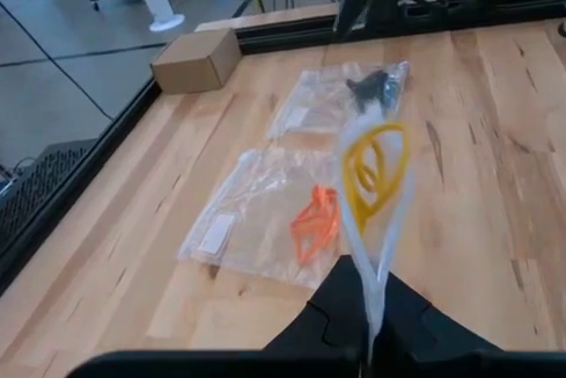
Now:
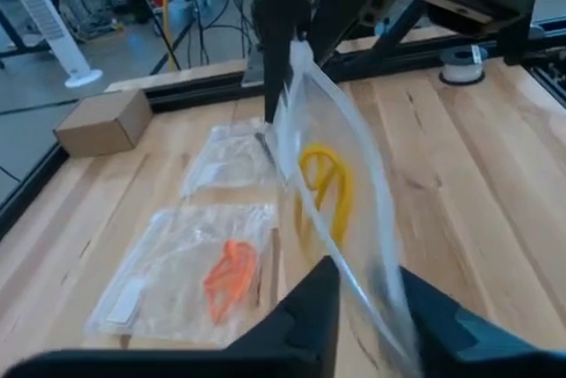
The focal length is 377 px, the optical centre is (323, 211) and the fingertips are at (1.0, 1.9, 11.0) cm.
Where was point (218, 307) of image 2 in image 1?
[304, 251]
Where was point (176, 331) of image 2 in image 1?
[263, 268]
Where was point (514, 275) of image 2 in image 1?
out of view
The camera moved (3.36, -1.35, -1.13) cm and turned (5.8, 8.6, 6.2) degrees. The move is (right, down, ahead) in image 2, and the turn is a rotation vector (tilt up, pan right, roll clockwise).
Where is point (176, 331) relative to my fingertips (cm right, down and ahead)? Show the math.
Same point in image 1: (263, 268)
Lens distortion: small
Without the rotation = (263, 268) rotated by (-5.8, -8.6, -6.2) degrees = (210, 320)
Shift in x = 210 − 176 = 34 px
Pixels from centre = 210 − 323 = -113 px
Depth = (focal length × move right − pixels from centre × move ahead) / shift = (377 × 3.36 − (-113) × (-1.13)) / 34 = (1266.72 − 127.69) / 34 = 1139.03 / 34 = 33.5 cm
Right of the camera = (x − centre x) × depth / focal length = (176 − 323) × 33.5 / 377 = -13.1 cm
Down from the camera = (y − centre y) × depth / focal length = (331 − 211) × 33.5 / 377 = 10.7 cm
From the fingertips = (right, down, depth) − fingertips = (-13.1, 10.7, 33.5) − (1.0, 1.9, 11.0) = (-14.1, 8.8, 22.5) cm
Between the fingers? no
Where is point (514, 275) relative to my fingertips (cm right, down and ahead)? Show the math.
Same point in image 1: out of view, so can't triangulate
Depth by eye ≈ 31.5 cm
Right of the camera ≈ 16.1 cm
Down from the camera ≈ 5.4 cm
From the fingertips = (right, down, depth) − fingertips = (16.1, 5.4, 31.5) − (1.0, 1.9, 11.0) = (15.1, 3.5, 20.5) cm
Between the fingers? no
